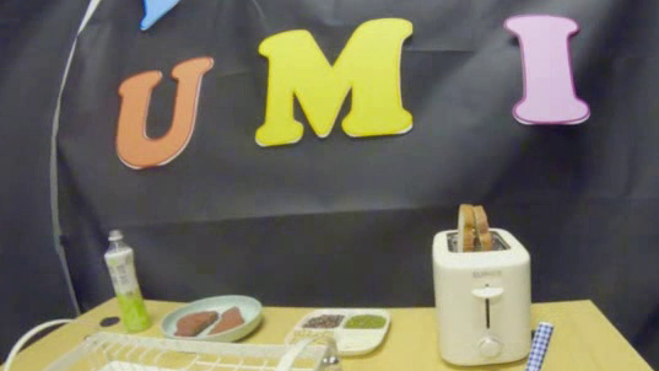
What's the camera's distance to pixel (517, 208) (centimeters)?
73.2
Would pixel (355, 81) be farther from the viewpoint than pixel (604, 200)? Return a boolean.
True
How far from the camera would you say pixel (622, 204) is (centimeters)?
65.9
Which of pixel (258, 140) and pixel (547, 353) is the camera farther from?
pixel (258, 140)
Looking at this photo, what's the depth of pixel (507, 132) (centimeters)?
74.2
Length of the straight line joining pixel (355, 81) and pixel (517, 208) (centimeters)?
46.7
